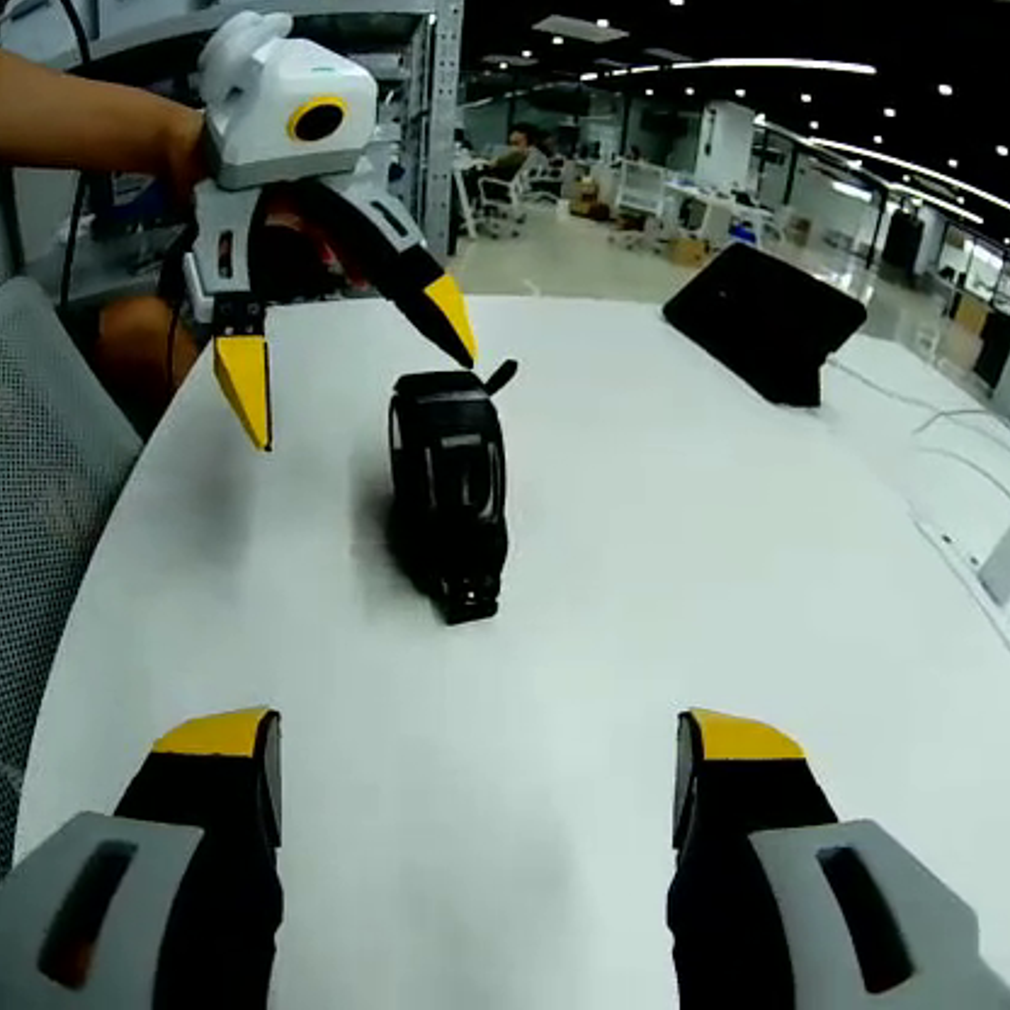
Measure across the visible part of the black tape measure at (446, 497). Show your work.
Actual size ≈ 10.9 cm
Opposite edges: (441, 607), (453, 372)
Size in the image = sqrt((453 - 441)^2 + (607 - 372)^2) = 235 px
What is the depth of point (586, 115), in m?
4.85
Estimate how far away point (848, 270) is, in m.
3.76
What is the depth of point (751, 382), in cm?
46.5
